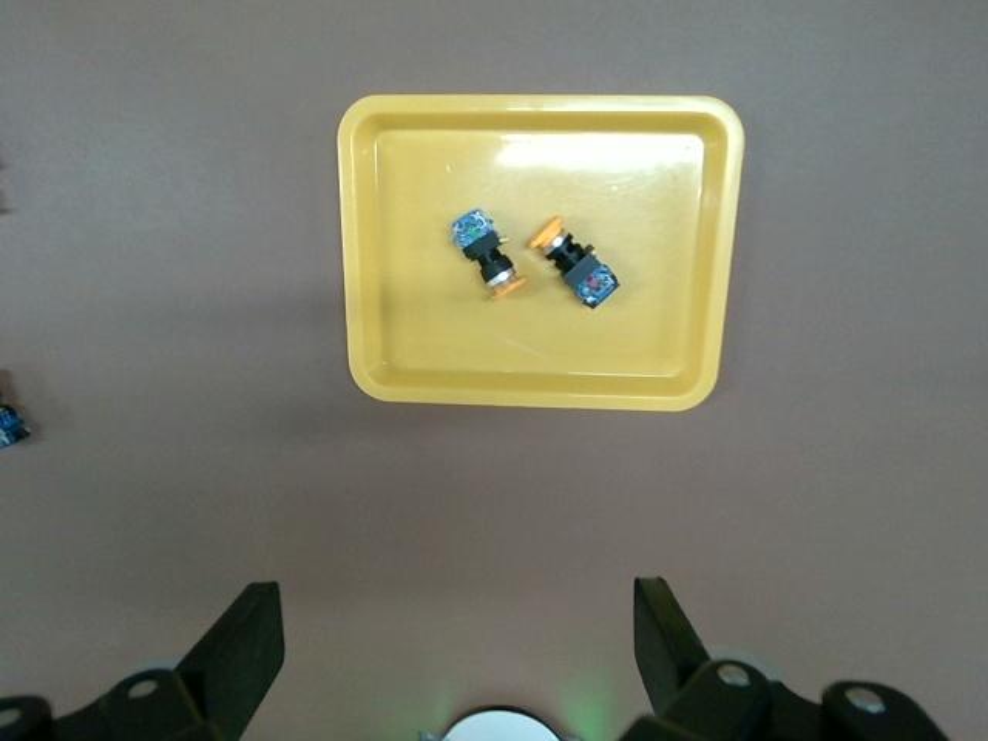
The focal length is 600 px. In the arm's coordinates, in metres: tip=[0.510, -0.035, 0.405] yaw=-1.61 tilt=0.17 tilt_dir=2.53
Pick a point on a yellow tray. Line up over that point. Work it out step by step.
Yellow tray: pixel (352, 247)
Going straight down, the gripper lands at: (522, 324)
Offset right in the picture ≈ -0.146 m
Offset up in the picture ≈ 0.072 m
Picture right, in the arm's axes = (cos(yaw), sin(yaw)) = (cos(-1.61), sin(-1.61)) = (-0.039, -0.999)
Picture up, in the arm's axes = (-sin(yaw), cos(yaw)) = (0.999, -0.039)
Move = offset right * picture right + offset up * picture up = -0.146 * (-0.039, -0.999) + 0.072 * (0.999, -0.039) = (0.078, 0.143) m
New position = tip + move = (0.510, -0.035) + (0.078, 0.143) = (0.588, 0.108) m
Length of the move = sqrt(0.078^2 + 0.143^2) = 0.163 m
Lined up before the move (within 0.02 m)? 0.163 >= 0.02, so no
